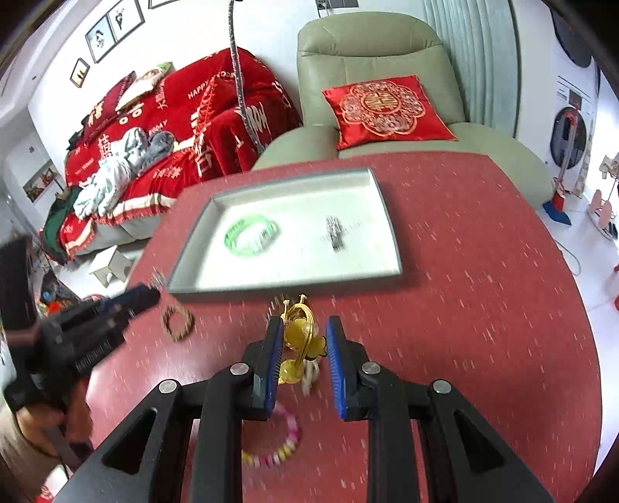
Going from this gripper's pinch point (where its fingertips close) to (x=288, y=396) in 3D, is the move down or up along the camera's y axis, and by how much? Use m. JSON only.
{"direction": "down", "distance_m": 0.091}

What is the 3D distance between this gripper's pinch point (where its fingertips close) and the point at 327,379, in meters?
0.11

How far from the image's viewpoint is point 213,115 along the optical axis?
2.701 ft

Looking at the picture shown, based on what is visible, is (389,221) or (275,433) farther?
(389,221)

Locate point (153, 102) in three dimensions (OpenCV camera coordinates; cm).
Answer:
(-102.0, -110.1, 110.0)

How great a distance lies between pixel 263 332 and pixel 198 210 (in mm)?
331

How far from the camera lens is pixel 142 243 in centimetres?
140.9

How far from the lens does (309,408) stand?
0.19m

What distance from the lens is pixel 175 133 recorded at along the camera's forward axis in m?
1.22

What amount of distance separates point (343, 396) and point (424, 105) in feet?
3.13

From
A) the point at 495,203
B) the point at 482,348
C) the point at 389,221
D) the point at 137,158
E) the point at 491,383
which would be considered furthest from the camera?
the point at 137,158

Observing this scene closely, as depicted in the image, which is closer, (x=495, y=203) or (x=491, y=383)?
(x=491, y=383)

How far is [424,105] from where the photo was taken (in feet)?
2.11

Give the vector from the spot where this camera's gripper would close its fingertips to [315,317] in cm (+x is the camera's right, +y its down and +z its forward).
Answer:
(1.2, 2.1, 12.3)

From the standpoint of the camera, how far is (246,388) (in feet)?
0.23

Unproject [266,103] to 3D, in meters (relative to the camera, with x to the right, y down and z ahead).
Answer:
(-0.187, -0.816, 1.005)

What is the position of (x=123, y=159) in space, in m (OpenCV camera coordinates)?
(-1.071, -0.625, 1.022)

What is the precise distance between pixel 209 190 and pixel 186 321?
13.40 inches

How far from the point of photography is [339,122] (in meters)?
0.75

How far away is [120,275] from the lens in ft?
4.12

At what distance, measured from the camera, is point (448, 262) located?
0.25 meters

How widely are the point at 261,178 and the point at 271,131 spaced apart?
768 mm

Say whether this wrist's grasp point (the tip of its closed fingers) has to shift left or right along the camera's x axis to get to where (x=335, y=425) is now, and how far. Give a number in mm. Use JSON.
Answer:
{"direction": "right", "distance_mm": 28}

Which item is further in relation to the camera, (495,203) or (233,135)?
(233,135)

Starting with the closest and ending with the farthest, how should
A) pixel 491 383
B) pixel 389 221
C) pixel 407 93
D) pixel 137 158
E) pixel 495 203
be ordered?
1. pixel 491 383
2. pixel 389 221
3. pixel 495 203
4. pixel 407 93
5. pixel 137 158

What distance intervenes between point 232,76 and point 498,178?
1386mm

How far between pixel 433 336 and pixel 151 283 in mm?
422
